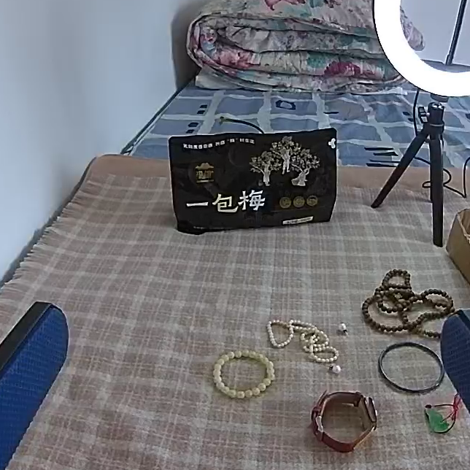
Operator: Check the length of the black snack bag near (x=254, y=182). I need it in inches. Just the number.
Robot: 9.3
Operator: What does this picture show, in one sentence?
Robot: It shows assorted jewelry, a watch and a black bag laid out on a cloth-covered surface, with a ring light on a tripod and folded bedding behind.
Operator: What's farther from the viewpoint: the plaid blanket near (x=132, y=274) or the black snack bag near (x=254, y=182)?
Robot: black snack bag
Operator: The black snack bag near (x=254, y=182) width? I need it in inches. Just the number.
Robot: 5.5
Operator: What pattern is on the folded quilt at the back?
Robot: A floral pattern
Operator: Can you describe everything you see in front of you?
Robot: A plaid cloth covers the surface in front of me, with a black bag standing at the back and beaded jewelry, a bangle, a reddish-strapped watch and a green pendant on a red cord at the right and center. A lit ring light on a small black tripod stands at the right, and behind it all is a bed-like surface with blue patterned fabric and a folded floral quilt. Two blue gripper fingers show at the left and right edges.
